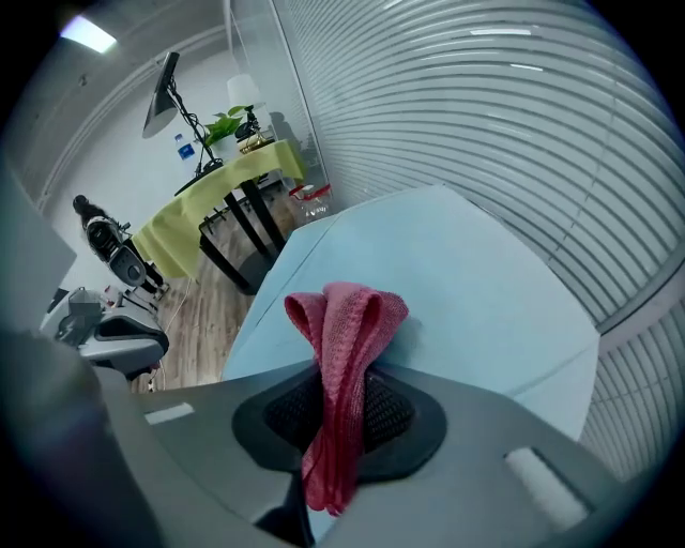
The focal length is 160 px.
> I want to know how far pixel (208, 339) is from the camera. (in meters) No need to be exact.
about 0.91 m
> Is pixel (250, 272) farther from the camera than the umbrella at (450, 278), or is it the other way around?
pixel (250, 272)
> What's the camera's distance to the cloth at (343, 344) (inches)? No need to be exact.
about 3 in
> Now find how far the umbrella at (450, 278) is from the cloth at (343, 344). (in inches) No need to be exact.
about 5 in
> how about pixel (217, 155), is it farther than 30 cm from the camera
yes
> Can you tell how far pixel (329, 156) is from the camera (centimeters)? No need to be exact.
about 72 cm
